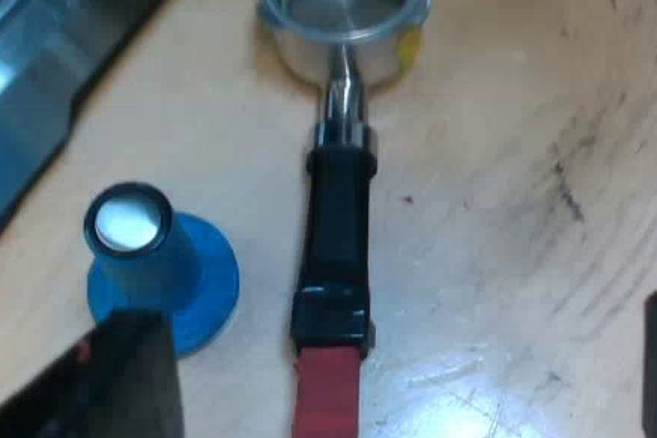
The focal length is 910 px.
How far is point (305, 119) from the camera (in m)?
0.353
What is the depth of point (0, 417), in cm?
8.8
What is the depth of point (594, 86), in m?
0.367
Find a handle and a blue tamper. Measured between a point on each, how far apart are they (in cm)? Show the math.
Handle: at (333, 298), depth ≈ 29.7 cm
Blue tamper: at (161, 261), depth ≈ 26.6 cm
Offset in the image plane ≈ 5.0 cm
Depth offset = 29.7 - 26.6 = 3.1 cm
Total distance = √(offset in the image plane² + depth offset²) = √(5.0² + 3.1²) = 5.9 cm
